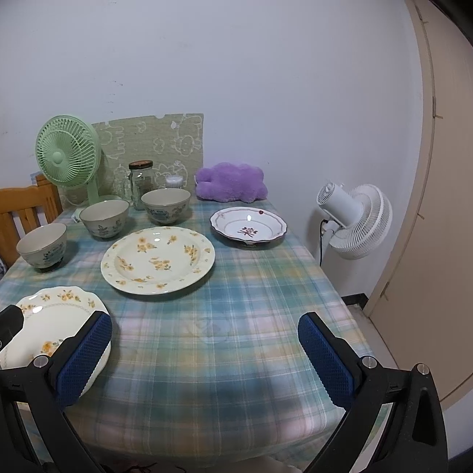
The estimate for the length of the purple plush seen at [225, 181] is 8 inches.
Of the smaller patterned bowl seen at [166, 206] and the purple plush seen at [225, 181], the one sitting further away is the purple plush.
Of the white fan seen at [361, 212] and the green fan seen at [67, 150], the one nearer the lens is the green fan.
